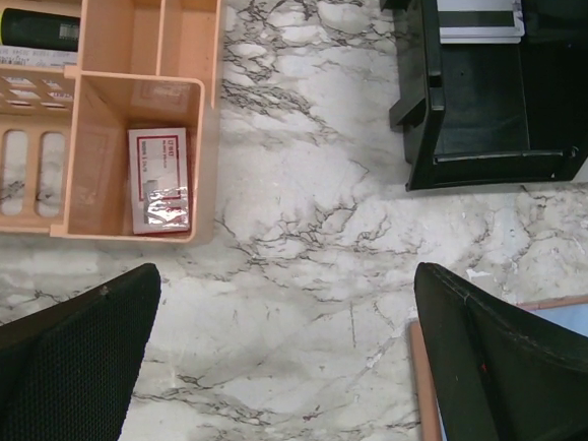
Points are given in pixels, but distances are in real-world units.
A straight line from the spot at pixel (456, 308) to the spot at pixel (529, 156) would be 21.8 cm long.
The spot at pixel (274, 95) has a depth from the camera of 32.0 cm.
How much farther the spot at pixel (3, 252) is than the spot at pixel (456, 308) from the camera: 19.0 cm.
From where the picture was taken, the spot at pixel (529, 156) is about 28.4 cm away.
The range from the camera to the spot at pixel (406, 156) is 32.1 cm.
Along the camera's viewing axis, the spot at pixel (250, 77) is 31.9 cm out.
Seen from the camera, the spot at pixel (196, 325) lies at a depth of 30.6 cm.
